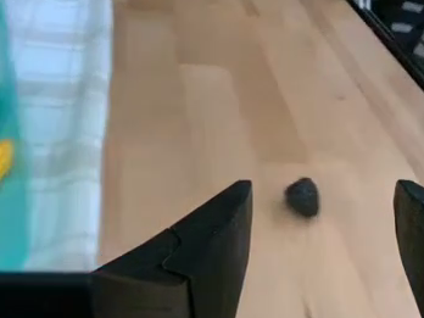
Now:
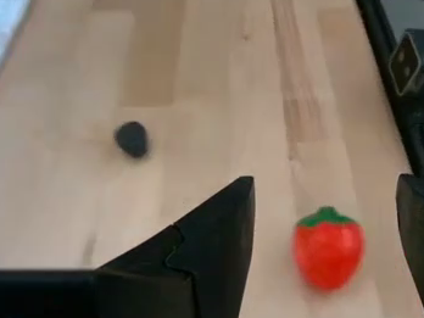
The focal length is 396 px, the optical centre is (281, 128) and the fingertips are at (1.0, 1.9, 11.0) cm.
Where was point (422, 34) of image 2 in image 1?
out of view
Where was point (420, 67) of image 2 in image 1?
out of view
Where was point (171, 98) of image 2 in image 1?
[307, 155]
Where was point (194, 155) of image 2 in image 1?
[360, 214]
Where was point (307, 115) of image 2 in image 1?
out of view
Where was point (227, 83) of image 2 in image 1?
[350, 141]
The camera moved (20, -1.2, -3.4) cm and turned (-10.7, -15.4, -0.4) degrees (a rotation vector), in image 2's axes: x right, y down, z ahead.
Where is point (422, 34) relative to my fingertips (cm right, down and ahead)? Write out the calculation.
In image 1: out of view, so can't triangulate
Depth ≈ 32.6 cm
Right of the camera = (x − centre x) × depth ÷ focal length = (422 − 281) × 32.6 ÷ 396 = 11.6 cm
Down from the camera = (y − centre y) × depth ÷ focal length = (34 − 128) × 32.6 ÷ 396 = -7.7 cm
From the fingertips = (right, down, depth) − fingertips = (11.6, -7.7, 32.6) − (1.0, 1.9, 11.0) = (10.6, -9.6, 21.6) cm
Between the fingers? no
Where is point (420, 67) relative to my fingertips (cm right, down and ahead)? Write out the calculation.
In image 1: out of view, so can't triangulate
Depth ≈ 31.0 cm
Right of the camera = (x − centre x) × depth ÷ focal length = (420 − 281) × 31.0 ÷ 396 = 10.9 cm
Down from the camera = (y − centre y) × depth ÷ focal length = (67 − 128) × 31.0 ÷ 396 = -4.8 cm
From the fingertips = (right, down, depth) − fingertips = (10.9, -4.8, 31.0) − (1.0, 1.9, 11.0) = (9.9, -6.7, 20.0) cm
Between the fingers? no
